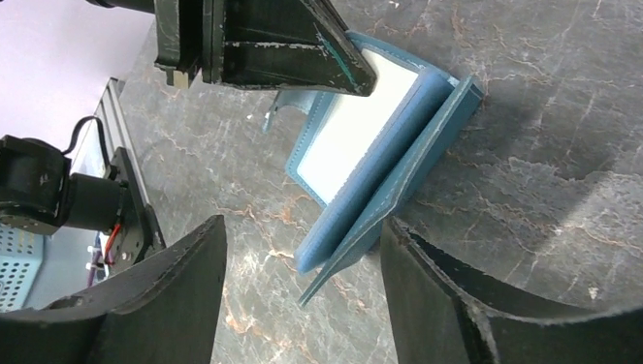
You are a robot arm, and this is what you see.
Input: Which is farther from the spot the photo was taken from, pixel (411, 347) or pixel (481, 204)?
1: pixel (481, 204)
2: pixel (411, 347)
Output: 1: pixel (481, 204)
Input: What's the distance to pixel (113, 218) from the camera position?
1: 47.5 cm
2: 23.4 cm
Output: 1: 47.5 cm
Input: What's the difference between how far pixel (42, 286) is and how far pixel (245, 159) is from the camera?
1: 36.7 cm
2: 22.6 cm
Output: 1: 36.7 cm
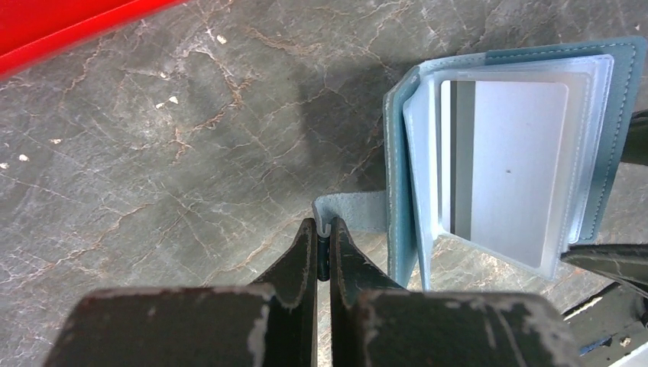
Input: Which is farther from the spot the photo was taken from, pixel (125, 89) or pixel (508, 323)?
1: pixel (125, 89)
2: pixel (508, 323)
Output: 1: pixel (125, 89)
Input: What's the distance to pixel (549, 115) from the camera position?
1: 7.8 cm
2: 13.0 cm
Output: 2: 13.0 cm
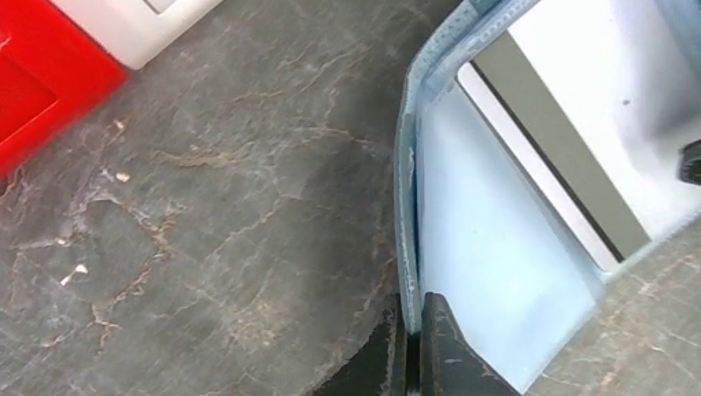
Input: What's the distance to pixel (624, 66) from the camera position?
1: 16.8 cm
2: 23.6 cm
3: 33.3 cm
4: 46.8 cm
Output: 1: 16.8 cm
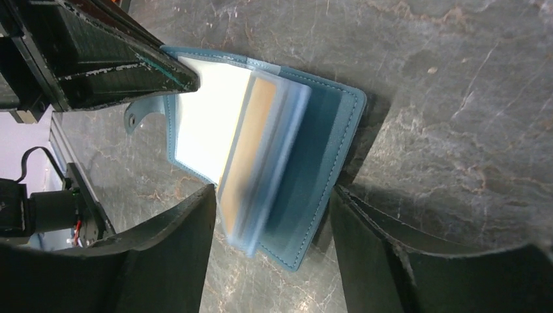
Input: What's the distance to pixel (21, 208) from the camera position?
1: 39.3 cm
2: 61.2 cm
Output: 1: 39.3 cm
